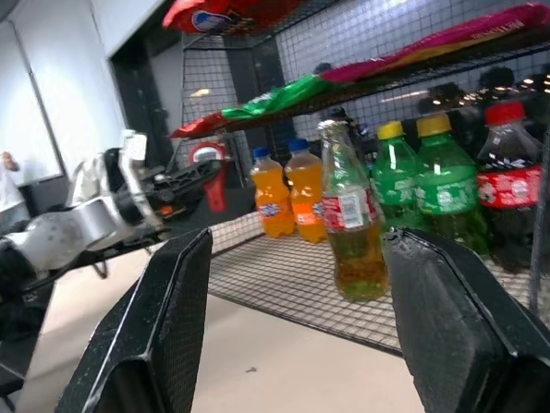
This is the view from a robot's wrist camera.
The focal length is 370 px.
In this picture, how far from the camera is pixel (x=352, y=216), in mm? 352 mm
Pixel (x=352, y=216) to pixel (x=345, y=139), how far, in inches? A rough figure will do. 3 in
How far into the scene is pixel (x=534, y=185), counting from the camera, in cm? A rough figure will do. 33 cm
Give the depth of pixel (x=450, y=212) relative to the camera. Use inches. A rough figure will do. 15 in
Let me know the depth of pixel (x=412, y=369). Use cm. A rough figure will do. 8 cm
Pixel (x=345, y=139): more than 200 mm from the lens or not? yes
